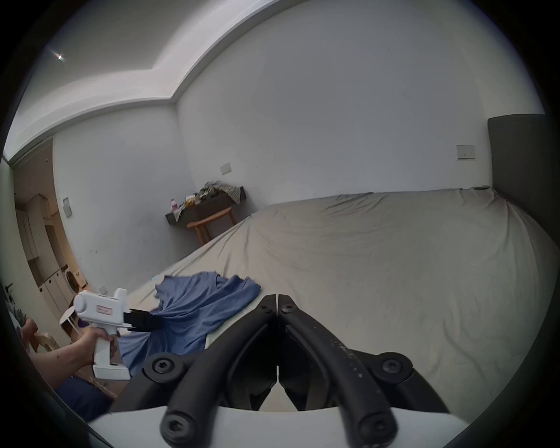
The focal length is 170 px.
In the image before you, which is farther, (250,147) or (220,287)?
(250,147)

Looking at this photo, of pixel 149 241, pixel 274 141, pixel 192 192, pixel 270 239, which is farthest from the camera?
pixel 192 192

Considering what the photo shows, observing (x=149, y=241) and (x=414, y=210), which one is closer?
(x=414, y=210)

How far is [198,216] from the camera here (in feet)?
4.330

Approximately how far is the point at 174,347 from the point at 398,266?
2.176 ft

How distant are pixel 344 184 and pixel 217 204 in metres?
1.111

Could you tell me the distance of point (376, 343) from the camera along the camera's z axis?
22.3cm

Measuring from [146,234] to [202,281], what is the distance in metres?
1.666

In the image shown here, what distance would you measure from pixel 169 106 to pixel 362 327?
10.006 feet

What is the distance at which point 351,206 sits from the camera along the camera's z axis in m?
0.940

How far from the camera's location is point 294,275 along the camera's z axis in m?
0.508

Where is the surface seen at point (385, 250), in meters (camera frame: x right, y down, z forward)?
(0.343, 0.086, 0.466)

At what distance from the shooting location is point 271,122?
123.8 centimetres

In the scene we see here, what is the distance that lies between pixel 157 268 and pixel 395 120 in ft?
9.080

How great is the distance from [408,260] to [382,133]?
0.903 metres

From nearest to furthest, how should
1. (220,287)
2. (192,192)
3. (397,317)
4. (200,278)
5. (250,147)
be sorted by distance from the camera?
(397,317), (220,287), (200,278), (250,147), (192,192)

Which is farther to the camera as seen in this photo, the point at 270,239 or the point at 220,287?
the point at 270,239

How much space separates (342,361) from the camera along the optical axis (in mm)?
45

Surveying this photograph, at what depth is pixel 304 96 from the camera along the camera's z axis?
100.8 centimetres

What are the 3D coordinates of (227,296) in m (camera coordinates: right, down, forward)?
(-0.159, 0.219, 0.456)

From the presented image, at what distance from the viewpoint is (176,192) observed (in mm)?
1941

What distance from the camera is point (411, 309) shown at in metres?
0.249

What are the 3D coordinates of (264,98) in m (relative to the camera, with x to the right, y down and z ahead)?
(-0.130, -1.093, 1.163)
